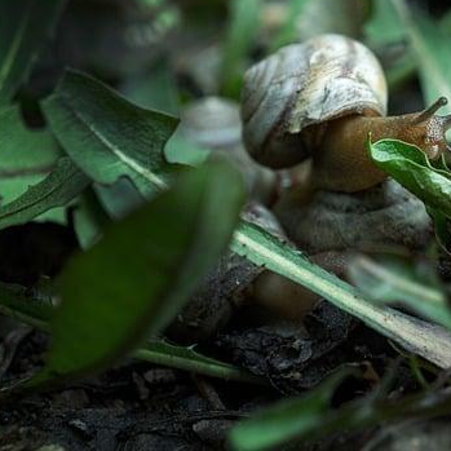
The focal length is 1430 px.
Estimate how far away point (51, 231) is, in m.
0.200
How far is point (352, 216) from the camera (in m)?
0.182
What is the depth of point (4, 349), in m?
0.178
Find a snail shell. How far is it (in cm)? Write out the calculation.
Pixel: (306, 94)
Edge pixels: (243, 136), (372, 53)
Span in pixels = sqrt((372 - 243)^2 + (136 - 53)^2) = 153 px
Real span ≈ 2.0 cm
Depth = focal length * real span / span in pixels = 1430 * 2.0 / 153 = 18.7 cm
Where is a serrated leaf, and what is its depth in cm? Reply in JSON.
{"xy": [420, 32], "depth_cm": 22.9}
